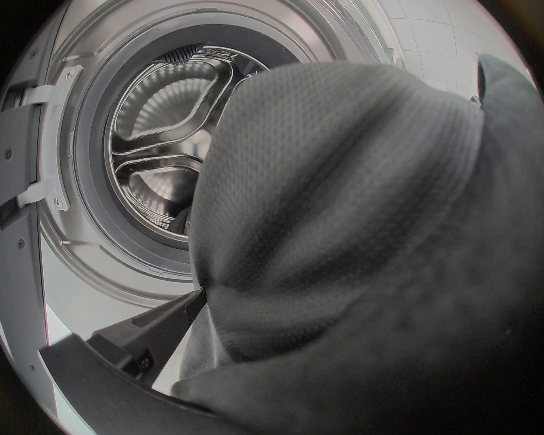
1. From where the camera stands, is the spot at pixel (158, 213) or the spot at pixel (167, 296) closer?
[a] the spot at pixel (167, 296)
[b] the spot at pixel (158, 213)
a
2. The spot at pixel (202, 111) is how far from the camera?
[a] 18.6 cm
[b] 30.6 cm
b
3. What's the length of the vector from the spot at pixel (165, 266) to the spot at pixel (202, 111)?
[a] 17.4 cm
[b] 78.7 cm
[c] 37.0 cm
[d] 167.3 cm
c
